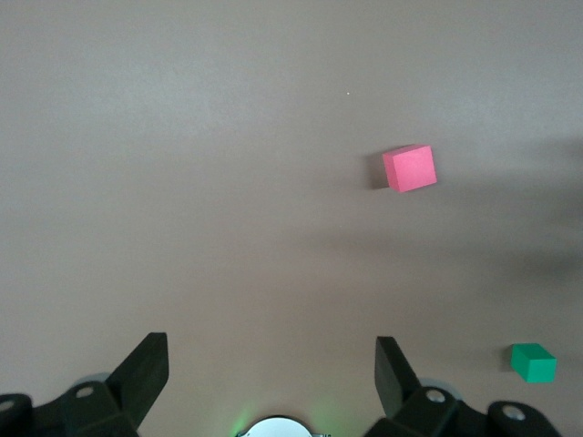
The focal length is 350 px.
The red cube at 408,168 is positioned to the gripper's right.
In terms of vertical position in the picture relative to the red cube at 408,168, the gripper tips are further down.
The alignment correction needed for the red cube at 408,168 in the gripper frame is 18.5 cm right and 11.1 cm up.
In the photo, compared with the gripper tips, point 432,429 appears lower.
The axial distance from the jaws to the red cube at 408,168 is 39.0 cm.
